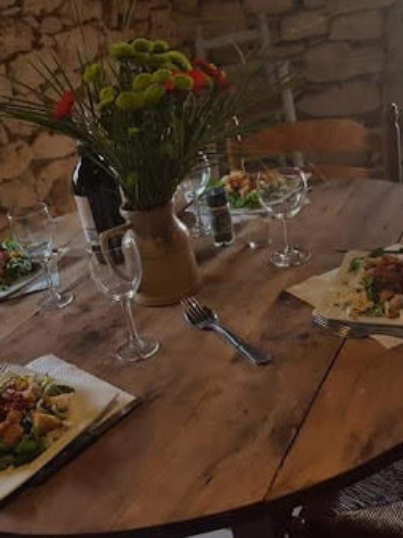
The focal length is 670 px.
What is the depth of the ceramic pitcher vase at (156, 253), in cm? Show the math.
Edges: (155, 207), (171, 304)
Actual size ≈ 17.5 cm
Size in the image = √((171 - 155)² + (304 - 207)²) = 98 px
Distance = focal length · actual size / size in the image = 670 · 17.5 / 98 = 119.6 cm
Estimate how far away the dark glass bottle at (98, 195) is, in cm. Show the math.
Edges: (81, 145), (105, 231)
Actual size ≈ 17.8 cm
Size in the image = √((105 - 81)² + (231 - 145)²) = 89 px
Distance = focal length · actual size / size in the image = 670 · 17.8 / 89 = 134.0 cm
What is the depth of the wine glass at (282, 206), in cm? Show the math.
Edges: (279, 167), (291, 266)
Actual size ≈ 19.1 cm
Size in the image = √((291 - 279)² + (266 - 167)²) = 100 px
Distance = focal length · actual size / size in the image = 670 · 19.1 / 100 = 128.0 cm
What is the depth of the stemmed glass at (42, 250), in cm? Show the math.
Edges: (27, 204), (54, 309)
Actual size ≈ 20.7 cm
Size in the image = √((54 - 27)² + (309 - 204)²) = 108 px
Distance = focal length · actual size / size in the image = 670 · 20.7 / 108 = 128.4 cm
